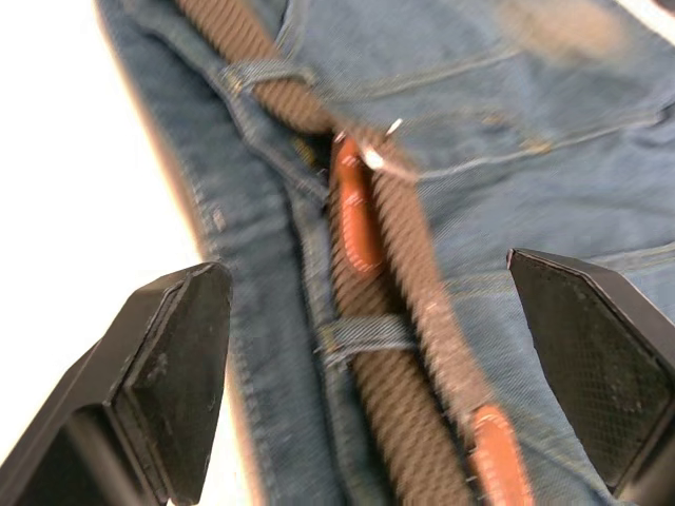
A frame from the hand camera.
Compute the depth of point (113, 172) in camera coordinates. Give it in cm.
17.8
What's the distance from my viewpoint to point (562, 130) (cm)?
27.5
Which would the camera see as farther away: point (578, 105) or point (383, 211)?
point (578, 105)
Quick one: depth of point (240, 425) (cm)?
14.0
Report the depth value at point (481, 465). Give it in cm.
13.3
